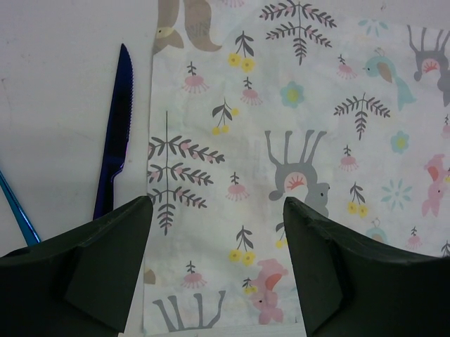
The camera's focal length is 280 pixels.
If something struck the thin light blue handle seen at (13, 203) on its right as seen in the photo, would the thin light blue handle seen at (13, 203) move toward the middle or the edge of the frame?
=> the edge
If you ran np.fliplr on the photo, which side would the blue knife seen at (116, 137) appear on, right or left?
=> right
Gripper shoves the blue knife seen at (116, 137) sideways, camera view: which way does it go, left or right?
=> left
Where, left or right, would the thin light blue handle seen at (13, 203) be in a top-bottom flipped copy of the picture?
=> left
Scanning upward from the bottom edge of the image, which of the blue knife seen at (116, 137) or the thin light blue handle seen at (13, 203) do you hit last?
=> the blue knife
